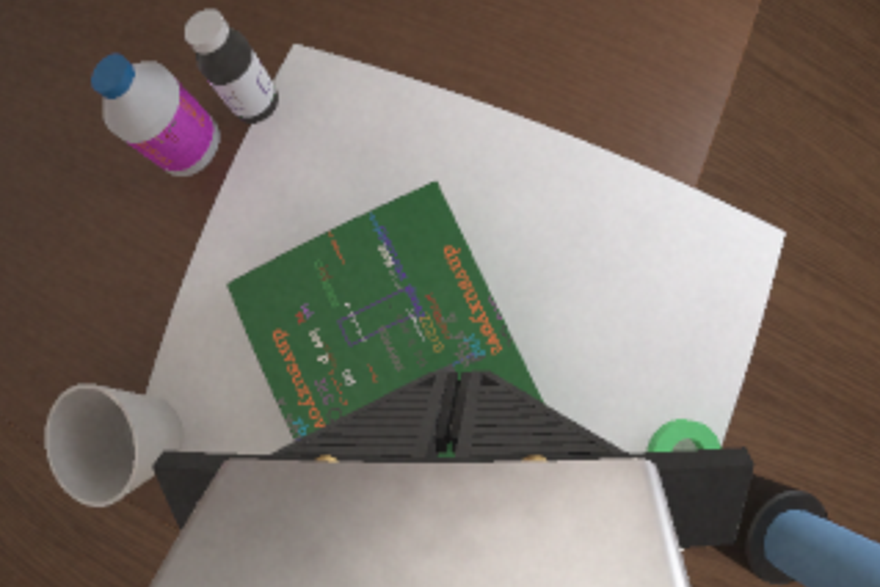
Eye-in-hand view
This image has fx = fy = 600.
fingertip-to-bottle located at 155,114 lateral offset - 0.251 m to the left
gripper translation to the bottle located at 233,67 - 0.198 m to the left, 0.088 m up and 0.298 m forward
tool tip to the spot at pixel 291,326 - 0.303 m
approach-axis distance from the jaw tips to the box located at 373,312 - 0.255 m
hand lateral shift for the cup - 0.331 m to the left
